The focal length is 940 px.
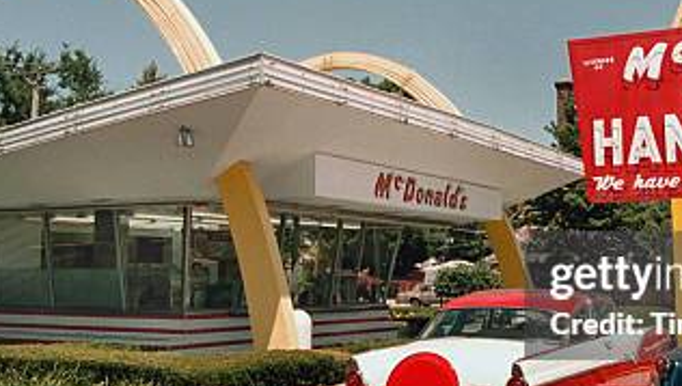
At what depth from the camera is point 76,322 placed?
19418 mm

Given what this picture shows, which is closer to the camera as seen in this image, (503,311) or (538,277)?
(503,311)

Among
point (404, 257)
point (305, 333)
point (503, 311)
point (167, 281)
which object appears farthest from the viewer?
point (404, 257)

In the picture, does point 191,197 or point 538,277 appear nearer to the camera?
point 191,197

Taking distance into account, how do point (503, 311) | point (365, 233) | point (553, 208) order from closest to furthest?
point (503, 311), point (365, 233), point (553, 208)

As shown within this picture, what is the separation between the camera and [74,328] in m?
19.4

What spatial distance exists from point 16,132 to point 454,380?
1065 cm

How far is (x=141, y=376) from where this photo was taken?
11.0 m

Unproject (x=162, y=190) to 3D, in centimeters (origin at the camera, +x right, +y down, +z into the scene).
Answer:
(-316, -4, 1708)

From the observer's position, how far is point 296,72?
527 inches

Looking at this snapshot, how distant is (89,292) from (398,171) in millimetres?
6717

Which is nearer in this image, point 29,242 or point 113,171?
point 113,171

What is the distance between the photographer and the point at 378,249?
74.5 feet

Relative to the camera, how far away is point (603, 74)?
1193 cm

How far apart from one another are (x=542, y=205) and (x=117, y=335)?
72.2 ft

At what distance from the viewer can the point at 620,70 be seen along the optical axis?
1179 cm

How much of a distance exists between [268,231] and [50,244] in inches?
264

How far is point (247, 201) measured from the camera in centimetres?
1564

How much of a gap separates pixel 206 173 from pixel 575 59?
6596mm

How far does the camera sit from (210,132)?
14.5 meters

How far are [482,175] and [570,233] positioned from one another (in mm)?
16494

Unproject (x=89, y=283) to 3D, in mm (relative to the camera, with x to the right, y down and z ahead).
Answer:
(-5057, 1824, 19461)

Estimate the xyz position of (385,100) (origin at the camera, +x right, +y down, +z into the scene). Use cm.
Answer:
(72, -151, 1527)
